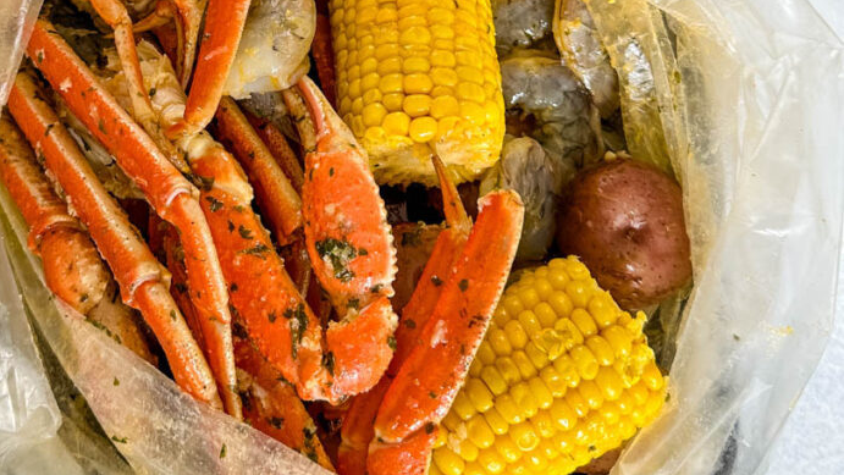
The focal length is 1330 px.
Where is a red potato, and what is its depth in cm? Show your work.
Pixel: (628, 231)
Edges: (590, 169), (667, 297)
Apparent size = √((667 − 590)² + (297 − 169)²) = 149 px
Real size ≈ 4.4 cm
Depth = focal length × real size ÷ apparent size = 1330 × 4.4 ÷ 149 = 39.3 cm
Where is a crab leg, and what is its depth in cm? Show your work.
Pixel: (154, 186)
Edges: (45, 25), (240, 410)
Apparent size = √((240 − 45)² + (410 − 25)²) = 432 px
Real size ≈ 12.1 cm
Depth = focal length × real size ÷ apparent size = 1330 × 12.1 ÷ 432 = 37.3 cm
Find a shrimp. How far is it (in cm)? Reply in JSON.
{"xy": [584, 47], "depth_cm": 42.2}
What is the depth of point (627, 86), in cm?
41.9
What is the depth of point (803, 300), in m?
0.371
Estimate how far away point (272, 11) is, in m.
0.394
